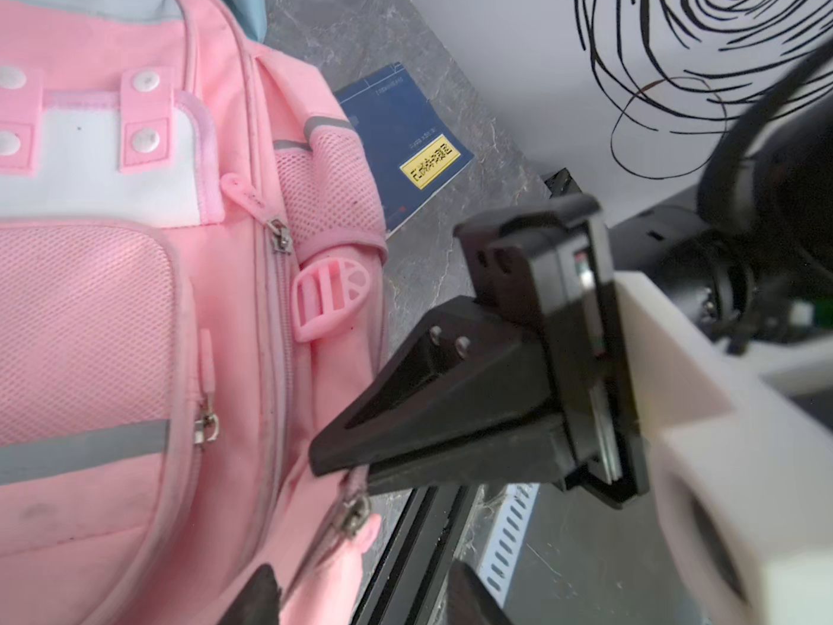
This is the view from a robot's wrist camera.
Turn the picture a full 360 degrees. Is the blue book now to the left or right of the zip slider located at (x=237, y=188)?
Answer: right
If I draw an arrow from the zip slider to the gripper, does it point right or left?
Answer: right
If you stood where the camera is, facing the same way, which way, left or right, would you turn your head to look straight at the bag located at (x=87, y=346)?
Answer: left
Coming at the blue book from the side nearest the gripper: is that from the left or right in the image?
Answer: left
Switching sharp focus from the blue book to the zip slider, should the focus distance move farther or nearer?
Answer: nearer
